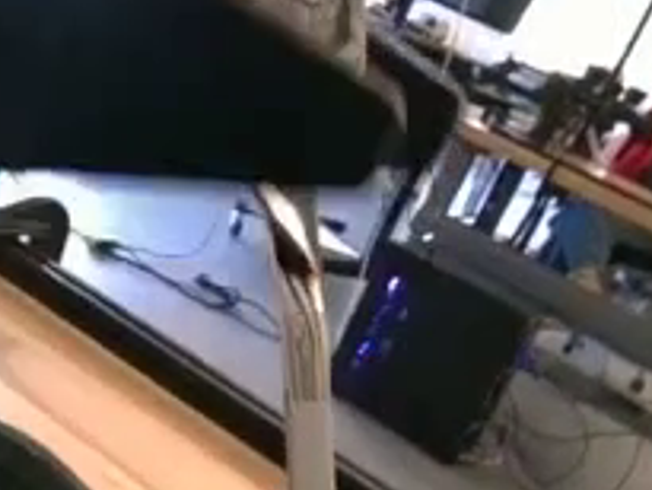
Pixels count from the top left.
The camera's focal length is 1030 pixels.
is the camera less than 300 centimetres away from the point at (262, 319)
no
